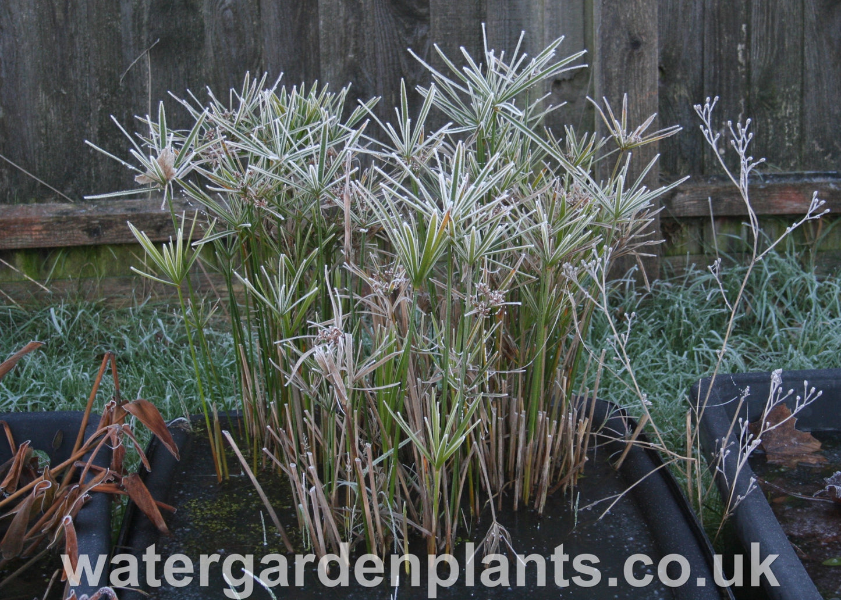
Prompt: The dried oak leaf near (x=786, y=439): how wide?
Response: 0.07 m

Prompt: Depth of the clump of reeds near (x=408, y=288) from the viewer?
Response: 1.39 m

